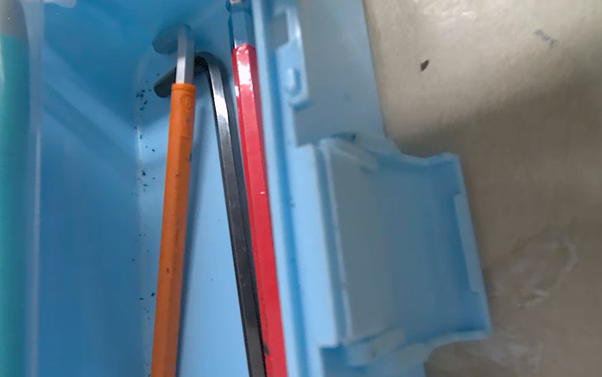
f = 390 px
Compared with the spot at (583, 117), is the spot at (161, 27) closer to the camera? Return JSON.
{"estimate": false}
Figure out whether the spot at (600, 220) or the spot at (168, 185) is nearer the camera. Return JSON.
{"estimate": "spot at (600, 220)"}
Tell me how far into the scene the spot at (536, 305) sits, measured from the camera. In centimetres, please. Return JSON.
{"estimate_cm": 11.3}
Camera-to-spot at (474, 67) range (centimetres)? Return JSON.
{"estimate_cm": 12.9}
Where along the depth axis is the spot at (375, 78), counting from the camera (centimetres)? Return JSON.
{"estimate_cm": 14.4}
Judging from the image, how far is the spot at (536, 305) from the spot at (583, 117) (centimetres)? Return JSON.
{"estimate_cm": 5.0}
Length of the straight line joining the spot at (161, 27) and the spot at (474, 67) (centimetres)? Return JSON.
{"estimate_cm": 12.7}
